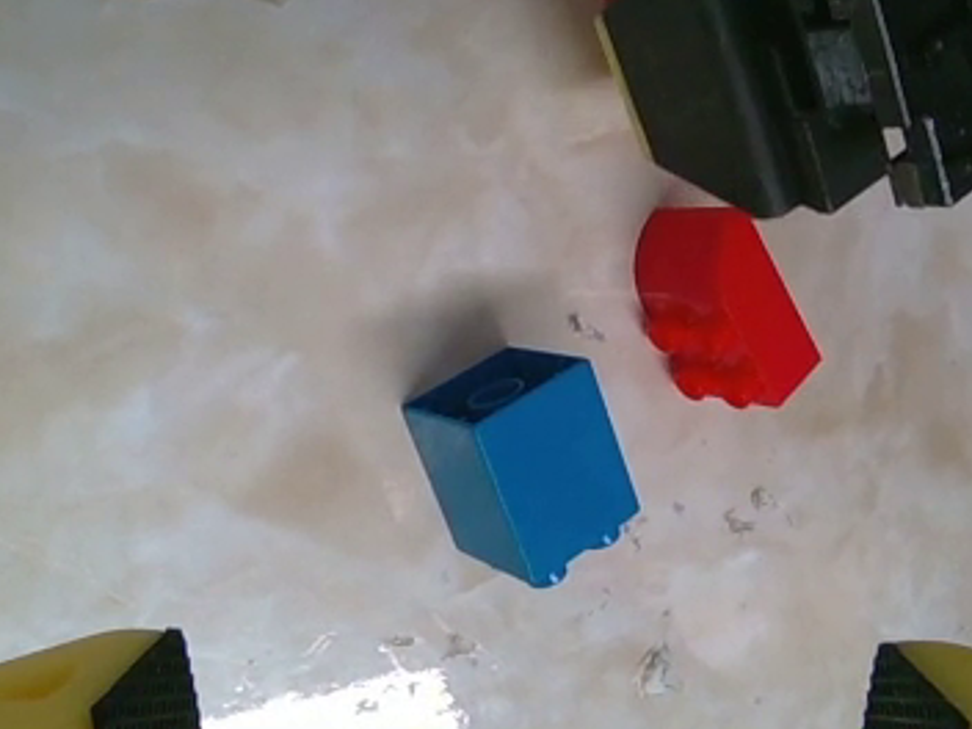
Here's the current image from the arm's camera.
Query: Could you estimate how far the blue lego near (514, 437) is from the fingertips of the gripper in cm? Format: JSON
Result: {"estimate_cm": 12.9}
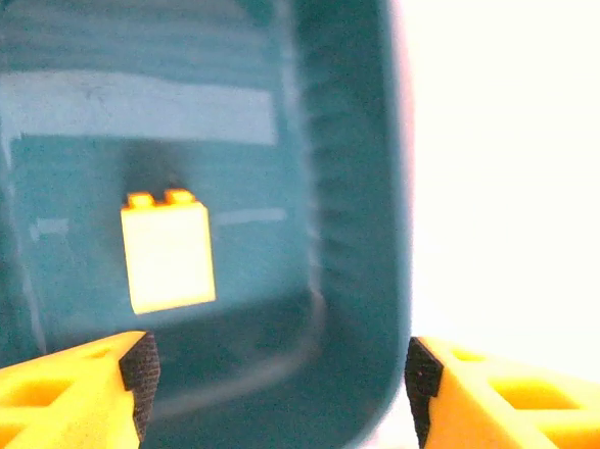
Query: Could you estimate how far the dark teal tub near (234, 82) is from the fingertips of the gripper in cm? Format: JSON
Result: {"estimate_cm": 13.8}
